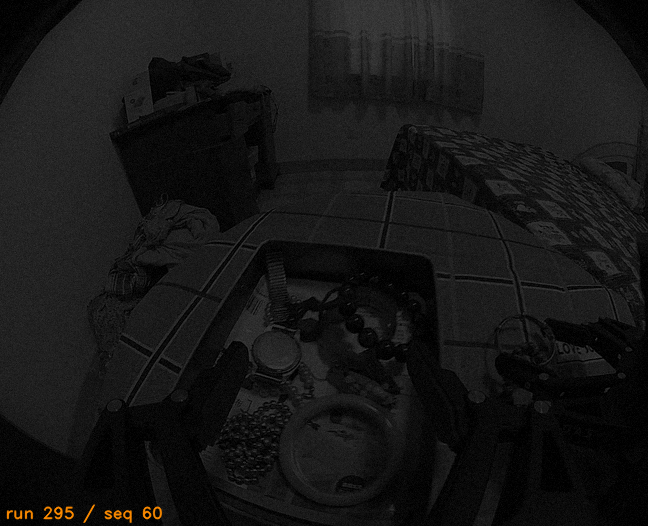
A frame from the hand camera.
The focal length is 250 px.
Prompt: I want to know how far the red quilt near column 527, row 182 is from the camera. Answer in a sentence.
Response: Relative to the camera, the red quilt near column 527, row 182 sits at a depth of 465mm.

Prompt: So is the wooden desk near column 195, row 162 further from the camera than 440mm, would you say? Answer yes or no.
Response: Yes.

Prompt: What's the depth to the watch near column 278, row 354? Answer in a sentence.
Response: The watch near column 278, row 354 lies at roughly 159mm from the camera.

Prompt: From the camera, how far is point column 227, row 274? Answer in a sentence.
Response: In this image, the depth of point column 227, row 274 is roughly 239mm.

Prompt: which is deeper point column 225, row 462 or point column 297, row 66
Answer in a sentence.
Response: Depth comparison of point column 225, row 462 and point column 297, row 66: the farther is point column 297, row 66.

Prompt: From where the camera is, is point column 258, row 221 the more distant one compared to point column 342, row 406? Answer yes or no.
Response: Yes.

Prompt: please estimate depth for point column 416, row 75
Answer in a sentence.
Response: Looking through the camera, point column 416, row 75 is about 1376mm away.

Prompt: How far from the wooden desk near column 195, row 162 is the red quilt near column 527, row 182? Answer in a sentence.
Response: The straight-line distance between the red quilt near column 527, row 182 and the wooden desk near column 195, row 162 is 1215mm.

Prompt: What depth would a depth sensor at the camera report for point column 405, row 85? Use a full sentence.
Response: The distance from the camera to point column 405, row 85 comes out to 1450mm.

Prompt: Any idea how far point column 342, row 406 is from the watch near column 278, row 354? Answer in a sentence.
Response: Measured in 3D, the distance from point column 342, row 406 to the watch near column 278, row 354 is 54mm.

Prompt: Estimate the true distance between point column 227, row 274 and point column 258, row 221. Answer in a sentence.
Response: The 3D distance between point column 227, row 274 and point column 258, row 221 comes to 97mm.

